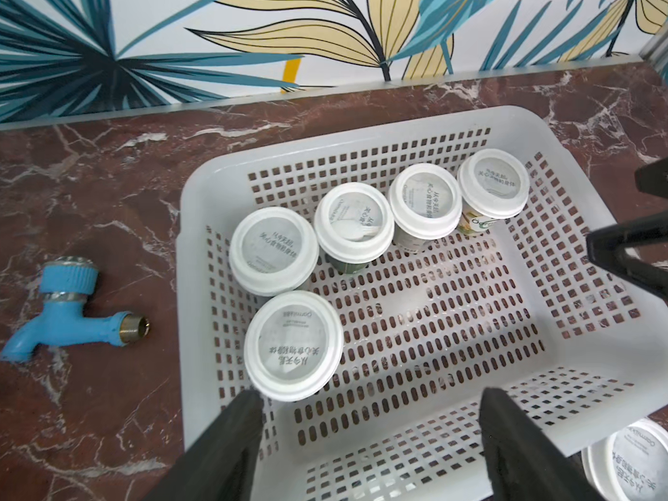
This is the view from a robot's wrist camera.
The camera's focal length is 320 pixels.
Question: Looking at this frame, how far are the fingertips from the pale perforated plastic basket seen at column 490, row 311?
Answer: 284 mm

Question: Looking at the image, does the small blue tap fitting sit to the right of the end effector?
Answer: no

Question: What is the remaining forward travel for the fingers to reach the small blue tap fitting?
Answer: 147 mm

